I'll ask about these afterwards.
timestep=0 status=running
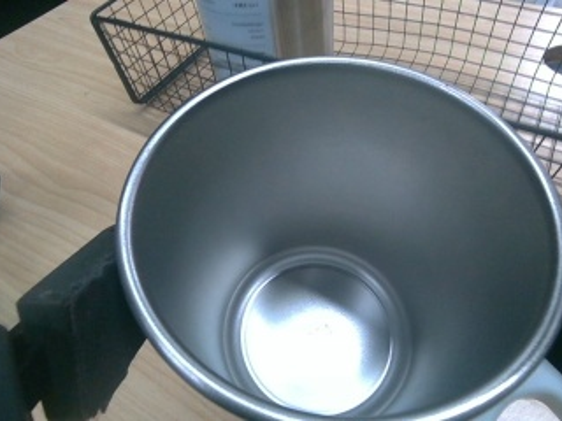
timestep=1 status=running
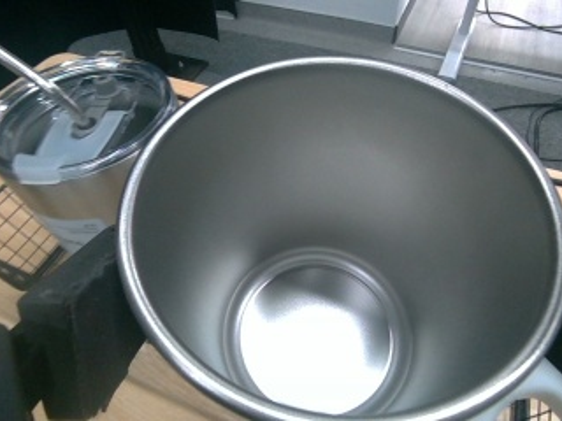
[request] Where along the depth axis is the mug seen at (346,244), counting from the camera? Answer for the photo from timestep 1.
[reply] Maybe 5 inches.
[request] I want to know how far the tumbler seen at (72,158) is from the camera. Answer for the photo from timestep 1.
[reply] Roughly 6 inches.
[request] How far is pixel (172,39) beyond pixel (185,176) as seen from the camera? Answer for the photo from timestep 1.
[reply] Pixel (172,39) is farther by 65 inches.
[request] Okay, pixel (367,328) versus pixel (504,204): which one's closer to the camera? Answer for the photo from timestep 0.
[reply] Pixel (504,204), it seems.
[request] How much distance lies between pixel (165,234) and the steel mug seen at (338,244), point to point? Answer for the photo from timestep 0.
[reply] About 2 inches, straight-line.
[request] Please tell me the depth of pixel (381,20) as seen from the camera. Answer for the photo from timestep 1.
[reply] Roughly 63 inches.
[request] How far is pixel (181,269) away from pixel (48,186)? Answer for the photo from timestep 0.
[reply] Close to 10 inches.
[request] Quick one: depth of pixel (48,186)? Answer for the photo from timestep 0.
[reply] Close to 11 inches.
